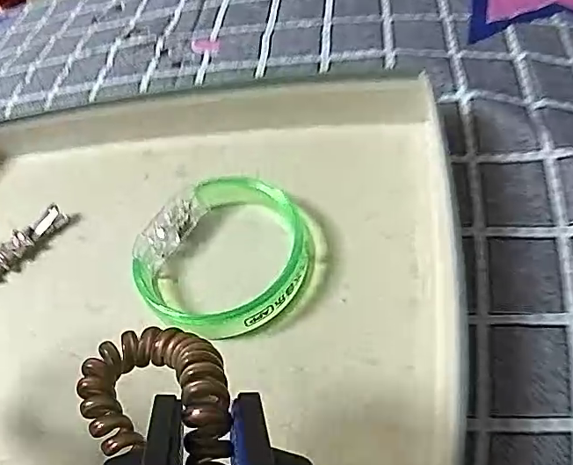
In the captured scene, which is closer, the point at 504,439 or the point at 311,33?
the point at 504,439

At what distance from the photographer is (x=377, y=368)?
19.8 centimetres

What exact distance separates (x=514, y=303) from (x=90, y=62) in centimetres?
32.8

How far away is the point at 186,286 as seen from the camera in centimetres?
23.4

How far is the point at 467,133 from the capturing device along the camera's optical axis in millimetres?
261

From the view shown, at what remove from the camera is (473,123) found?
264 mm

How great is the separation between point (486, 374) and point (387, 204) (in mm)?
89

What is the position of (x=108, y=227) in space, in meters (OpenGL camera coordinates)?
(-0.090, 0.003, -0.263)

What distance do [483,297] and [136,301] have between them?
14.9 cm

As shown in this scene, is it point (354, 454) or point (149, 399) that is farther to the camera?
point (149, 399)

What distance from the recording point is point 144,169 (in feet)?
0.933

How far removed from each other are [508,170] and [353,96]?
8.3 cm

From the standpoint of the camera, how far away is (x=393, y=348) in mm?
202

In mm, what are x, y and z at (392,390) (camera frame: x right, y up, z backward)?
(40, -57, -192)

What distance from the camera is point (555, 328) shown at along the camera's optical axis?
19.4 cm

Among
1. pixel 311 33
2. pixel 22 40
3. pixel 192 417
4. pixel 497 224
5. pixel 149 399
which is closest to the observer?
pixel 192 417

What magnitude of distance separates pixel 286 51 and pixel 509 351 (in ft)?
0.736

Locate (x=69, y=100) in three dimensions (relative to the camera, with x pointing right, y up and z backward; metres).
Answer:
(-0.148, 0.095, -0.348)

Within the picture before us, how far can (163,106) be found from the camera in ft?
0.913

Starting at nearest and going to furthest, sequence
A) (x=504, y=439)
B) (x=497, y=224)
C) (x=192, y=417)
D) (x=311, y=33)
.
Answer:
(x=192, y=417) → (x=504, y=439) → (x=497, y=224) → (x=311, y=33)

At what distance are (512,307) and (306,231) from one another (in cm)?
9.2

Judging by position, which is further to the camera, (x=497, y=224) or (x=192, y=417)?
(x=497, y=224)

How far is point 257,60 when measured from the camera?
0.329 metres
